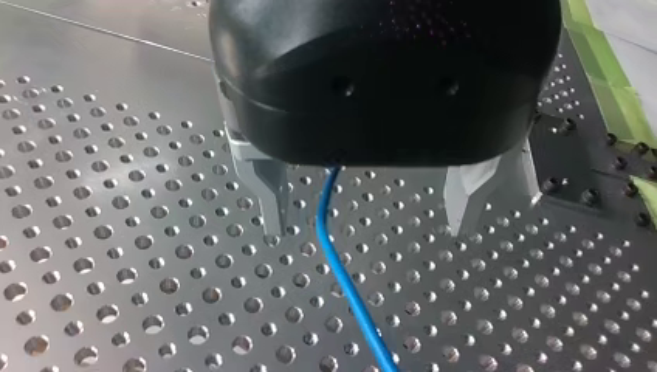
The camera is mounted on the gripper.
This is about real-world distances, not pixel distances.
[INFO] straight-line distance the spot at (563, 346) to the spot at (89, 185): 10.5 inches.
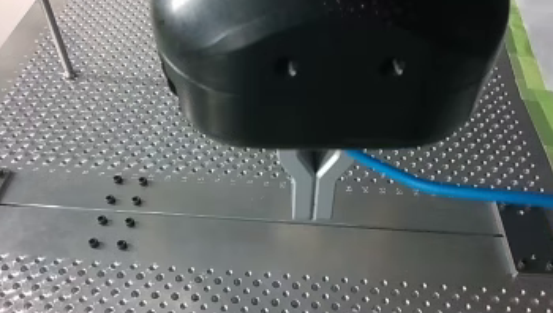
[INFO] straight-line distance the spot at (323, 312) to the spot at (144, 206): 9.3 inches.
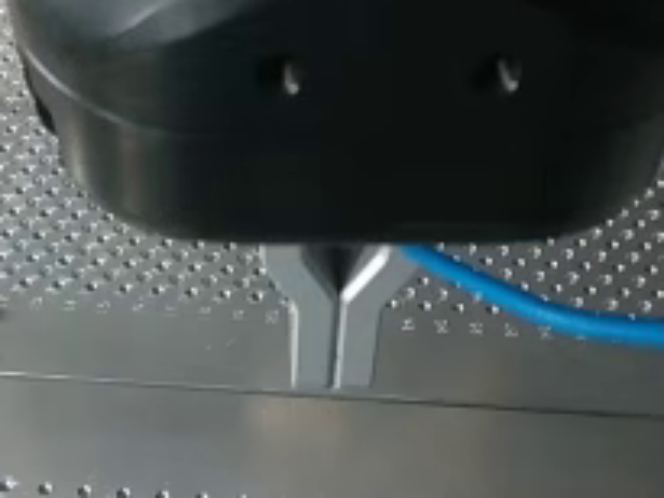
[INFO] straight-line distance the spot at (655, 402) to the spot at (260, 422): 8.6 inches.
